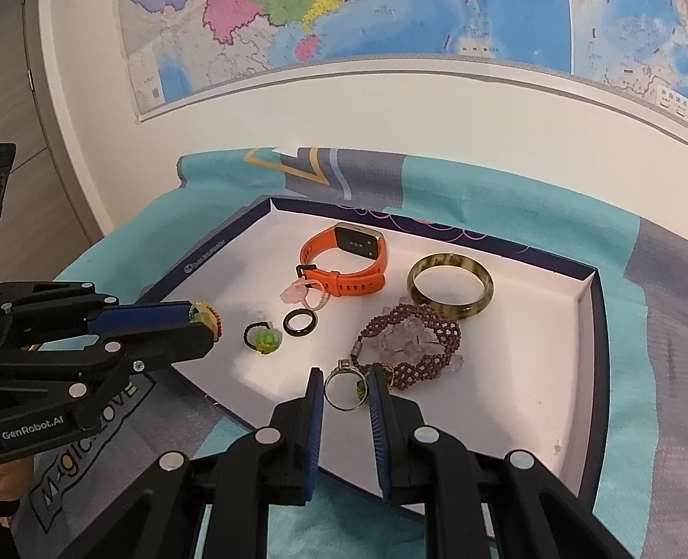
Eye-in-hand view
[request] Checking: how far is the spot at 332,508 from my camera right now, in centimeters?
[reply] Approximately 11.6 cm.
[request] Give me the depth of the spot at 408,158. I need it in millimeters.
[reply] Depth: 309 mm.
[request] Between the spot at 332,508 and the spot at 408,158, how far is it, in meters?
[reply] Looks like 0.311 m.
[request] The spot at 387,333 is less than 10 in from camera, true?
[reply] Yes.
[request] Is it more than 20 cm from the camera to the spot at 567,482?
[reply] No.
